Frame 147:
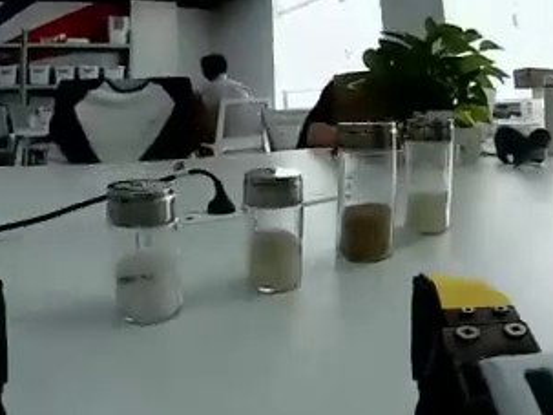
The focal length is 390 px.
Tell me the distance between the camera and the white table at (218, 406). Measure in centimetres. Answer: 16.4
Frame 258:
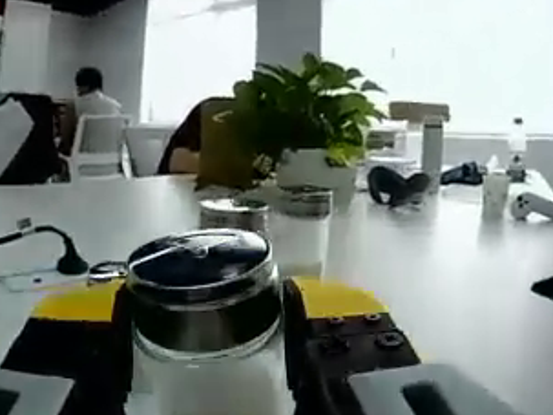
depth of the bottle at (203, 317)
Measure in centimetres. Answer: 9.8
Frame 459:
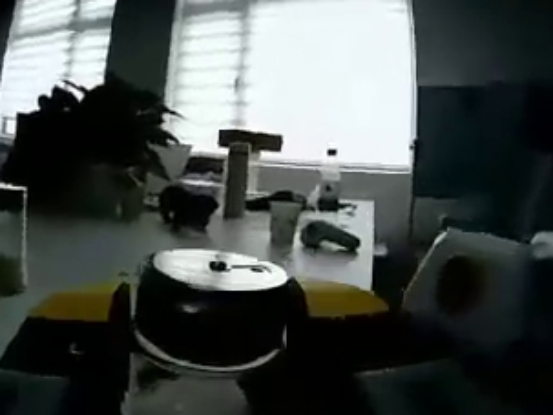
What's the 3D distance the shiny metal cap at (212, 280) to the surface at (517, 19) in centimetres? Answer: 253.0
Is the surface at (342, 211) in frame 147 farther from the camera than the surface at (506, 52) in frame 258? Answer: no
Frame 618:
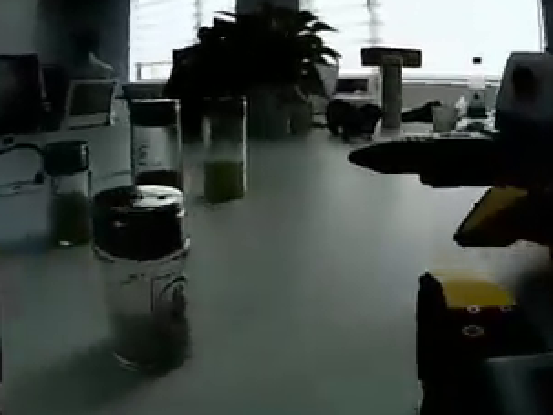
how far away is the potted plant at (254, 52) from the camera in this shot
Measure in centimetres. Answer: 95.1
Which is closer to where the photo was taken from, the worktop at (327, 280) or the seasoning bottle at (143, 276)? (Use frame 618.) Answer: seasoning bottle
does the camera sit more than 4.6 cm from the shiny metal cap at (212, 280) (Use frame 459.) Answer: yes
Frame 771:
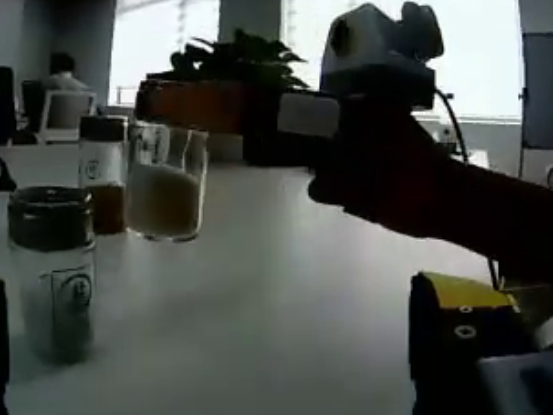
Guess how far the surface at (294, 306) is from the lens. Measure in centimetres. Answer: 27.3
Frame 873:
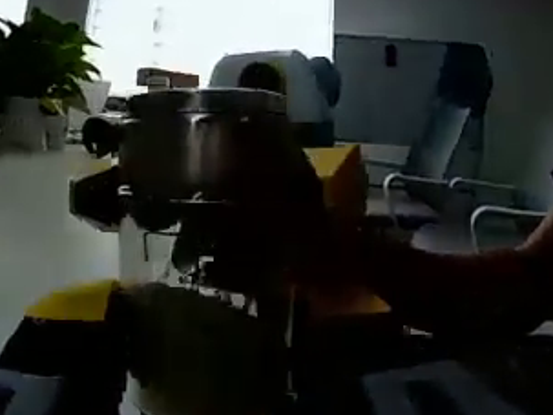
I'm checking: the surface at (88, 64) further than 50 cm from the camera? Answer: yes
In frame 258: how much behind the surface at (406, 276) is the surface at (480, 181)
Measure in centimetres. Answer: 68.3
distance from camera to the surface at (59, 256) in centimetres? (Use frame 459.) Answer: 51.8
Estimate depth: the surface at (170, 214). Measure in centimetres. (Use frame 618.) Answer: 16.5
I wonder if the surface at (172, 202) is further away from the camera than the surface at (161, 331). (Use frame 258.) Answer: yes
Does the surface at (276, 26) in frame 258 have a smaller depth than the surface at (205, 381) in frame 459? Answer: no
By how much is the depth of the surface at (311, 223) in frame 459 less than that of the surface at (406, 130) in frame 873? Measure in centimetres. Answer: 116.3
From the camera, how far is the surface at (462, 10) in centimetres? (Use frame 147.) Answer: 219.7
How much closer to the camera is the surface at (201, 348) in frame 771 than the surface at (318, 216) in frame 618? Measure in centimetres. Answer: 20.1
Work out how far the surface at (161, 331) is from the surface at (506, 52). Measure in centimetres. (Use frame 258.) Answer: 241.2
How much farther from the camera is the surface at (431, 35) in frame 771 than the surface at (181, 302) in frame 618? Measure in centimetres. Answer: 3.6
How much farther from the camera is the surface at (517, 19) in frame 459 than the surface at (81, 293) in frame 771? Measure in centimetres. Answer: 165.1
